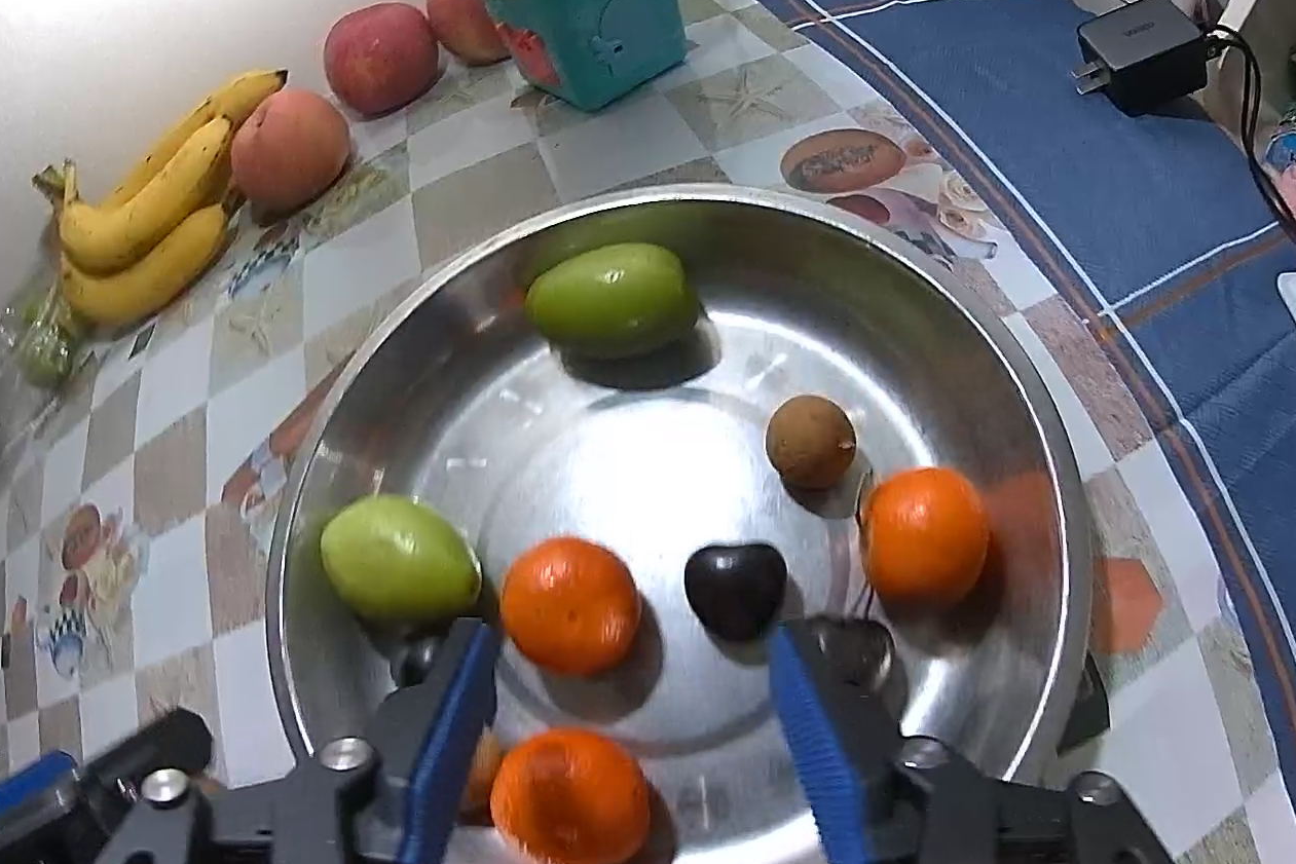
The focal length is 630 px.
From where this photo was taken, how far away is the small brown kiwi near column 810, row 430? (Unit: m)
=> 0.161m.
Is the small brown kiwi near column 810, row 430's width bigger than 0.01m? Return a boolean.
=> True
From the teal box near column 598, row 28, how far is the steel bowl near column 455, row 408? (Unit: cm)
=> 18.2cm.
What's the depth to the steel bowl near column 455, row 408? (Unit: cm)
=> 21.5cm.
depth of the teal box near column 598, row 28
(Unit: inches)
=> 9.0in.
